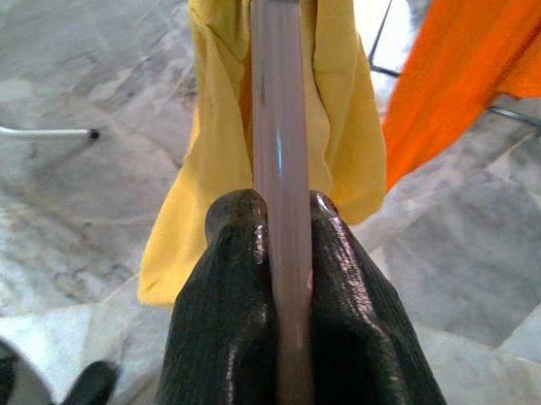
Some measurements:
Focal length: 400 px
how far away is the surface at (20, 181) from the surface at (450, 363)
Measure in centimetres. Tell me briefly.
About 108.2 cm.

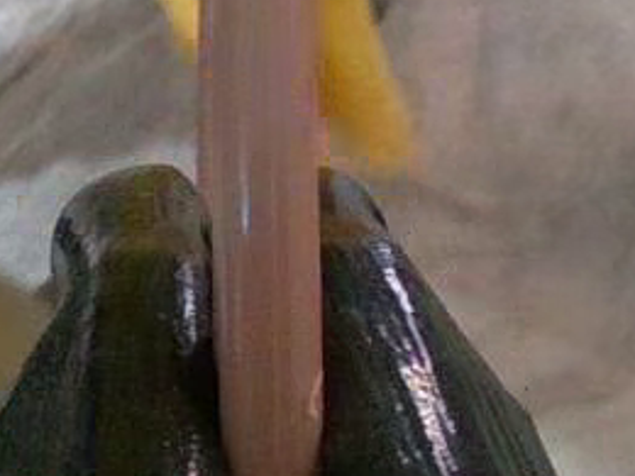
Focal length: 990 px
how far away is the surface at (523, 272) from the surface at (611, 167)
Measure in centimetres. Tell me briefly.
About 10.1 cm.

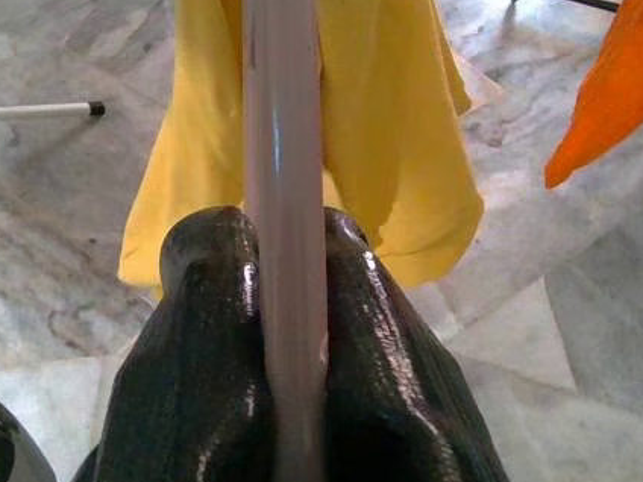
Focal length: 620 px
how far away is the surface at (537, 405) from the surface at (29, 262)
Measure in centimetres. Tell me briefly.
About 77.1 cm.

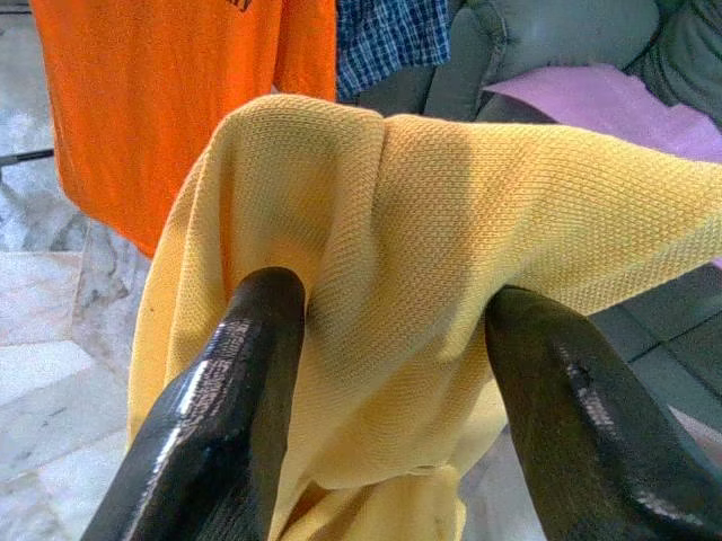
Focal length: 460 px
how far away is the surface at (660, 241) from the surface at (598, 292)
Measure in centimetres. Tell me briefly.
About 1.6 cm.

